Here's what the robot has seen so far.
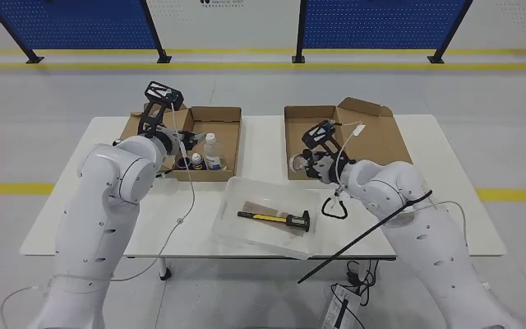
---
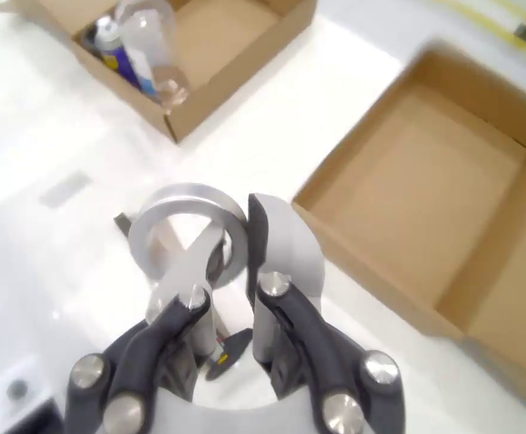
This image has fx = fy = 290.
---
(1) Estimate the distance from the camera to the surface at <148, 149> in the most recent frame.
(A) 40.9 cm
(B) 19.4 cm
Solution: A
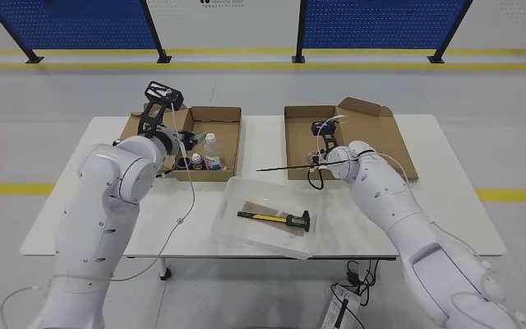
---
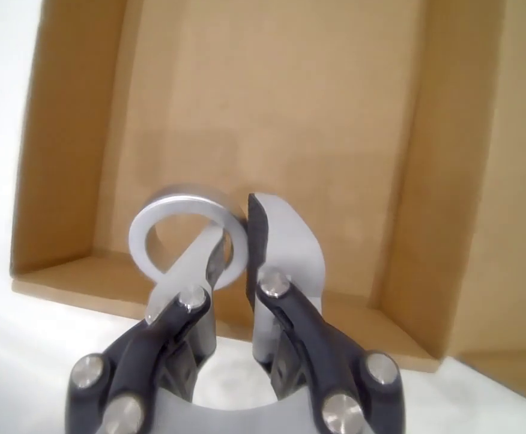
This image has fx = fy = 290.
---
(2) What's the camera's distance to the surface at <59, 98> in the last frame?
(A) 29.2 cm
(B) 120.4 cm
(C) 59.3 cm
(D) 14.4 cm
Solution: D
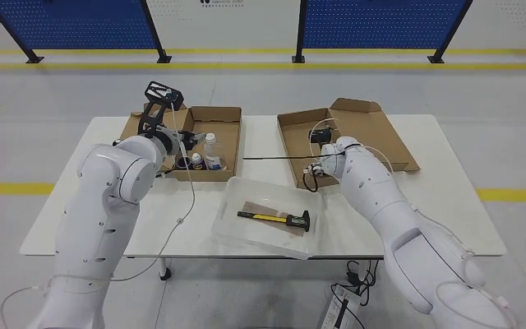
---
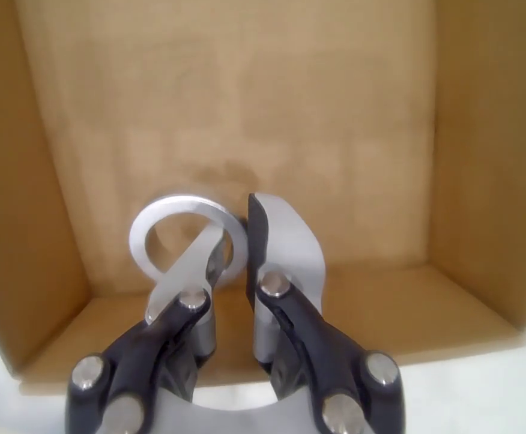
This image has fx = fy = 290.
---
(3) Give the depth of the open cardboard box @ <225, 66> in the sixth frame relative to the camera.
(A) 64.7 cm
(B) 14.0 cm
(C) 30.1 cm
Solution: B
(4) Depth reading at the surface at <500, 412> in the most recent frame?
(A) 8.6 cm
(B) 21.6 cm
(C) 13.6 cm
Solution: B
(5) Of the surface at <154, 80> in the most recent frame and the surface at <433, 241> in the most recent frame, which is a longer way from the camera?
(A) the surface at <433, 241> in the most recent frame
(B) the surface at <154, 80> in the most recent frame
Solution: A
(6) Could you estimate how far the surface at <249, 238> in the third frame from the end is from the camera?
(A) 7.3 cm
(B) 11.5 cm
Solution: B
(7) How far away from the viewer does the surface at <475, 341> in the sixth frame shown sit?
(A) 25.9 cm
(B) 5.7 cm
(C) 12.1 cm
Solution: C
